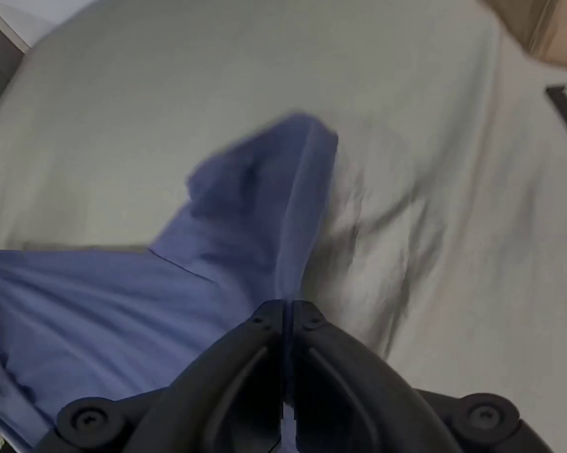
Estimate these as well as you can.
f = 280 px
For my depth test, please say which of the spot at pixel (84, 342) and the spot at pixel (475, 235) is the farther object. the spot at pixel (84, 342)
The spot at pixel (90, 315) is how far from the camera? 23.9 cm
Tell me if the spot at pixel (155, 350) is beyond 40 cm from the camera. nope
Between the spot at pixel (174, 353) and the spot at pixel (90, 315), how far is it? 11.0 cm
